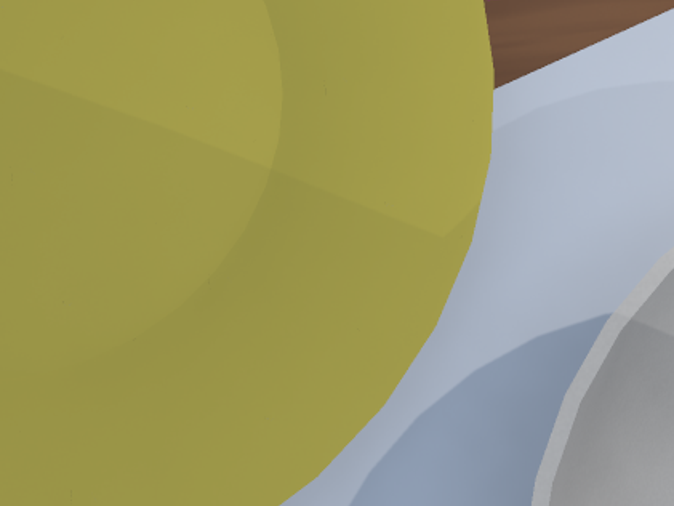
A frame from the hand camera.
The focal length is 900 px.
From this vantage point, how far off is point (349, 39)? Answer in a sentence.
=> In this image, the depth of point (349, 39) is roughly 21.9 cm.
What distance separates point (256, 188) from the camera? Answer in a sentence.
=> Point (256, 188) appears at a camera distance of 21.9 cm.
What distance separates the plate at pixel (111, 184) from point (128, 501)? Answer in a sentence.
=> The distance separating the plate at pixel (111, 184) and point (128, 501) is roughly 7.4 cm.
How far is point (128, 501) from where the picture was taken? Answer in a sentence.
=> The z-distance from the camera to point (128, 501) is 19.6 cm.
